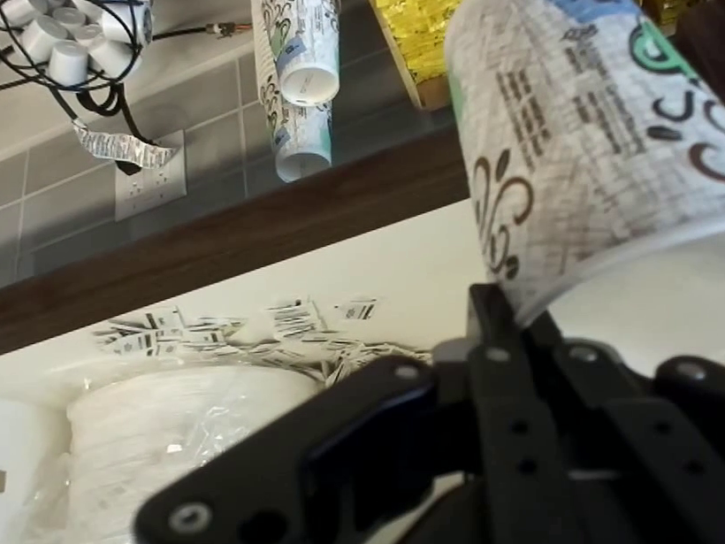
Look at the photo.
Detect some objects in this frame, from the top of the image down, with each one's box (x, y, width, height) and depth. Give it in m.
white coffee pod: [100, 4, 52, 41]; 0.709 m
white coffee pod: [51, 7, 36, 28]; 0.726 m
white coffee pod: [20, 16, 49, 48]; 0.753 m
white coffee pod: [88, 36, 50, 44]; 0.759 m
white coffee pod: [48, 41, 40, 46]; 0.757 m
white electrical outlet: [115, 131, 72, 90]; 0.940 m

